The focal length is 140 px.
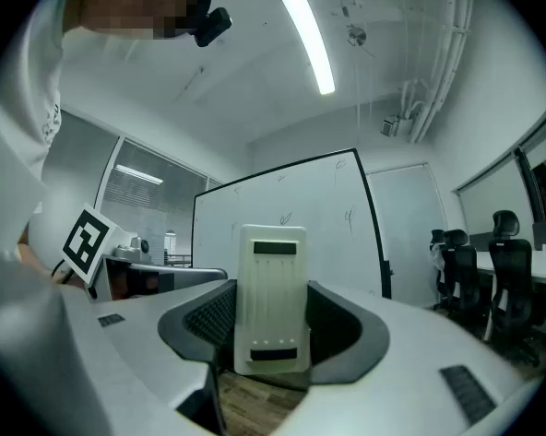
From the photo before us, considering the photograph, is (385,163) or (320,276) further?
(385,163)

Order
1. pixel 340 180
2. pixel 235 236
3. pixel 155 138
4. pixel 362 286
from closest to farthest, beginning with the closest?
pixel 362 286 < pixel 340 180 < pixel 235 236 < pixel 155 138

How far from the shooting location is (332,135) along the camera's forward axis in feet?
7.64

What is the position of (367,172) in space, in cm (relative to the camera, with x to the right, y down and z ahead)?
(167.3, -79.7, 210.1)

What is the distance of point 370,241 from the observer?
0.54 m

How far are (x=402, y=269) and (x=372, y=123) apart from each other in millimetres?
2780

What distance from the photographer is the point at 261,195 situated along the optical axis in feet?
2.64

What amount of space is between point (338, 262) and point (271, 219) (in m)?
0.40

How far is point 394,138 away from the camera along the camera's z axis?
1.91m

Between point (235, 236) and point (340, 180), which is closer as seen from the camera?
point (340, 180)

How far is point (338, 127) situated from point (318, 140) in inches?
18.97

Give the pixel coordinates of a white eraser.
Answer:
(272, 295)

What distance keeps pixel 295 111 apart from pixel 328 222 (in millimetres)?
2669

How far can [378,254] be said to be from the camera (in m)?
0.51

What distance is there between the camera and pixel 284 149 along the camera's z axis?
2764 millimetres

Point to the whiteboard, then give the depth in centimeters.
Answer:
(298, 200), 70.7 centimeters

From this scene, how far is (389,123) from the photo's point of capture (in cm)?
172.9

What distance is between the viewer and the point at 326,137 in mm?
2375

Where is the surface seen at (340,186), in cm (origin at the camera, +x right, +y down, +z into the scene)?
(33.1, -15.3, 62.8)
